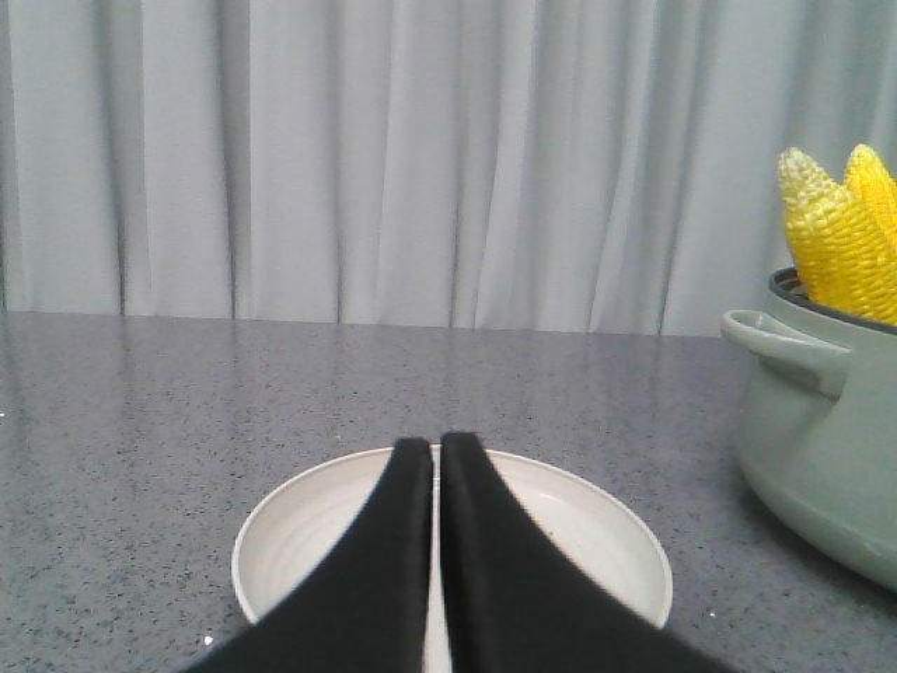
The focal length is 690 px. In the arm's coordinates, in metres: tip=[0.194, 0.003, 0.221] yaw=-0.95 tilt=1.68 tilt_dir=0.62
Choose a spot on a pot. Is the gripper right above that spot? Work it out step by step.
Pot: pixel (829, 433)
Going straight down, the gripper lands: below the image
Offset right in the image ≈ 0.197 m
Offset up in the image ≈ 0.198 m
Image right, in the arm's axes = (cos(yaw), sin(yaw)) = (cos(-0.95), sin(-0.95)) = (0.582, -0.813)
Image up, in the arm's axes = (-sin(yaw), cos(yaw)) = (0.813, 0.582)
Move = offset right × image right + offset up × image up = 0.197 × (0.582, -0.813) + 0.198 × (0.813, 0.582) = (0.276, -0.045) m
Goal = tip + move = (0.194, 0.003) + (0.276, -0.045) = (0.470, -0.042) m
Length of the move = √(0.276² + (-0.045)²) = 0.280 m
Lined up (within 0.02 m)? 0.280 ≥ 0.02, so no
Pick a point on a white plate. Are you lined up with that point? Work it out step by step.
White plate: pixel (589, 525)
Going straight down, the gripper lands: below the image
Offset right in the image ≈ 0.090 m
Offset up in the image ≈ 0.212 m
Image right, in the arm's axes = (cos(yaw), sin(yaw)) = (cos(-0.95), sin(-0.95)) = (0.582, -0.813)
Image up, in the arm's axes = (-sin(yaw), cos(yaw)) = (0.813, 0.582)
Move = offset right × image right + offset up × image up = 0.090 × (0.582, -0.813) + 0.212 × (0.813, 0.582) = (0.225, 0.050) m
Goal = tip + move = (0.194, 0.003) + (0.225, 0.050) = (0.419, 0.053) m
Length of the move = √(0.225² + 0.050²) = 0.230 m
Lined up (within 0.02 m)? 0.230 ≥ 0.02, so no
